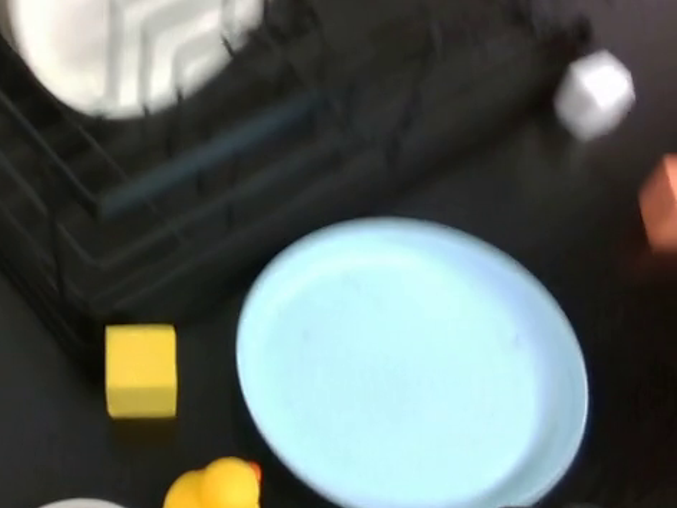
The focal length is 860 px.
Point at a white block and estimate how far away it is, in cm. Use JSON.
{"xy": [595, 96], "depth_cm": 58.9}
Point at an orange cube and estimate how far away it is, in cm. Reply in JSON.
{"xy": [659, 191], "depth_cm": 55.4}
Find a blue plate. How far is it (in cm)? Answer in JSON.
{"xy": [413, 378], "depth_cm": 49.1}
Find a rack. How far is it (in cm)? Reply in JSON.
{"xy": [114, 220], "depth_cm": 53.3}
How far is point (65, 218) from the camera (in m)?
0.53
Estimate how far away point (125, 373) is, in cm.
44.7
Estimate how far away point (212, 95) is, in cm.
59.4
